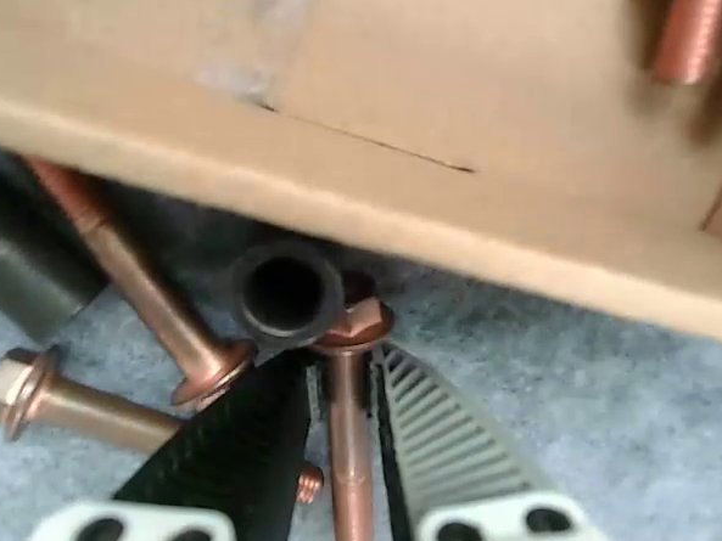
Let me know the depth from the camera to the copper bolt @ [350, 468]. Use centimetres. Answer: 12.2
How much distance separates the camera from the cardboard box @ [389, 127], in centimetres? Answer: 10.6
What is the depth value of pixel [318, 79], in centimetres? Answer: 10.2
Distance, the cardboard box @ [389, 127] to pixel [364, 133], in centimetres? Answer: 0.5
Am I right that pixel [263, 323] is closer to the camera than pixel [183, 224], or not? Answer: Yes
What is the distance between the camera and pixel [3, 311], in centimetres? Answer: 10.3
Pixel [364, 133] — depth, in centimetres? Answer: 10.6
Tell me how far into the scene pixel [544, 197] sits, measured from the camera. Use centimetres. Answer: 10.4
